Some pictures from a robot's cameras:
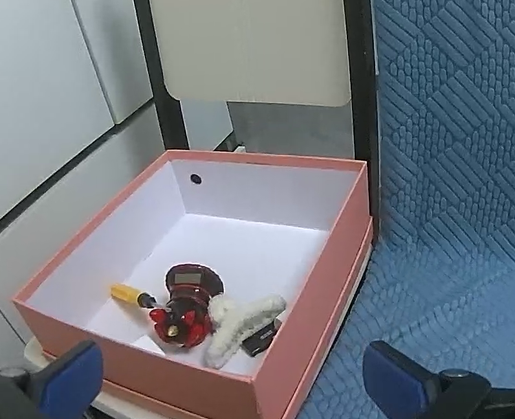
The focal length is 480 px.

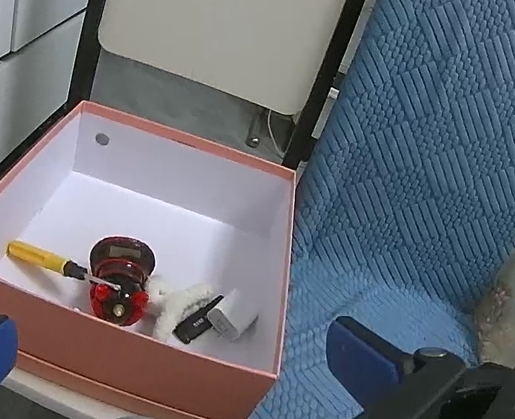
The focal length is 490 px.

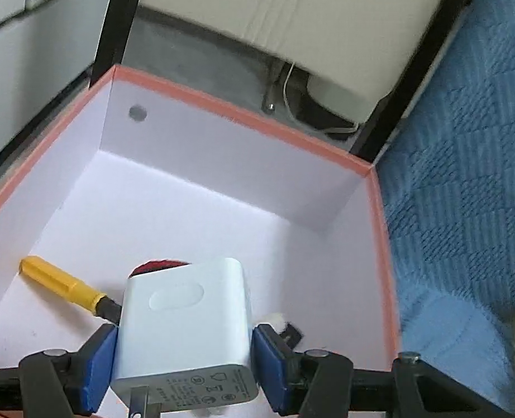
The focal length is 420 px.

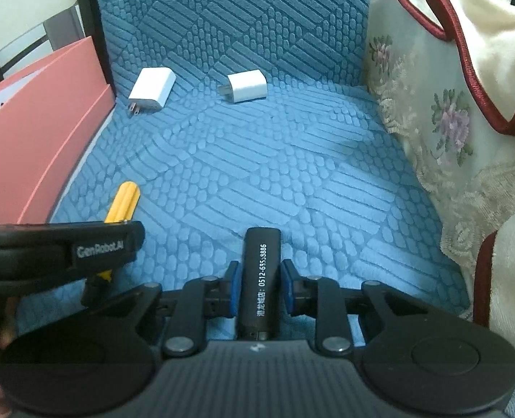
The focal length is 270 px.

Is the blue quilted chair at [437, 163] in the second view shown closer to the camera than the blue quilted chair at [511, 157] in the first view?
no

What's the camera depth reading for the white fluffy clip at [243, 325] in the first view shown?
approx. 0.520 metres

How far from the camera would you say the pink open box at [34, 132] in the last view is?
approx. 0.191 metres

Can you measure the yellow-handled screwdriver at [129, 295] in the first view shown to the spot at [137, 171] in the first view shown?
approx. 0.339 metres

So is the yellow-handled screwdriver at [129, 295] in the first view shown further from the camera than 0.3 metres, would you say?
yes

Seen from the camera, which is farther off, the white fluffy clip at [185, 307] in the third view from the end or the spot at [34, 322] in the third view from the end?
the white fluffy clip at [185, 307] in the third view from the end

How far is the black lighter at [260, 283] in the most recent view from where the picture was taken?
approx. 0.138 metres

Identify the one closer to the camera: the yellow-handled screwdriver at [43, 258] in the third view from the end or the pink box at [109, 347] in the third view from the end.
the pink box

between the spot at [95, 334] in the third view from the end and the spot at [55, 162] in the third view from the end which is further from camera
the spot at [55, 162] in the third view from the end

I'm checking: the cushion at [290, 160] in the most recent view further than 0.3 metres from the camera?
no

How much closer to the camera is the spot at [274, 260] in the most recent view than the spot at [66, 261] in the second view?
0.337 metres

